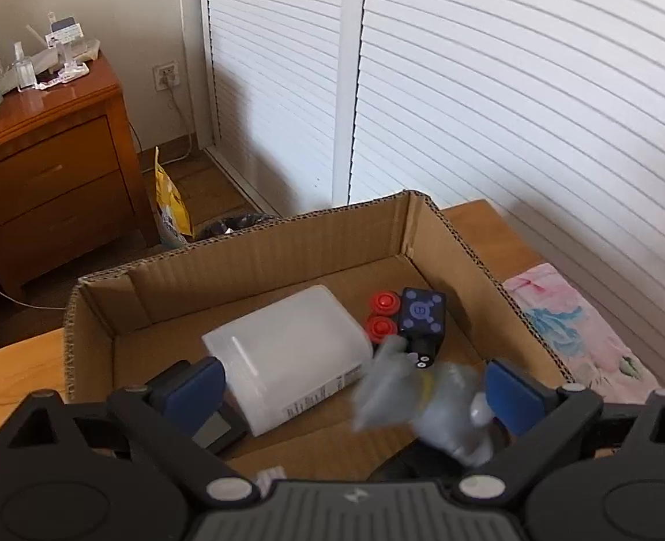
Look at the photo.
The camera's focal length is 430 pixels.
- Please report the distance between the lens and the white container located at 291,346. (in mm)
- Approximately 236 millimetres.
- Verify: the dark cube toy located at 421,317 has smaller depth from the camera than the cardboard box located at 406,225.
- Yes.
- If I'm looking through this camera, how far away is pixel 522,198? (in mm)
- About 478 millimetres from the camera.
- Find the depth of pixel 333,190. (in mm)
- Somewhere near 836 millimetres.
